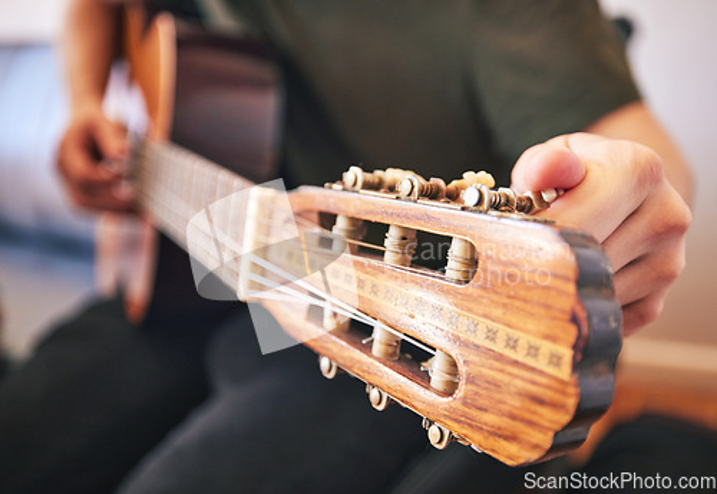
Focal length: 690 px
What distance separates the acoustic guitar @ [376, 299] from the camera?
~14.6 inches.

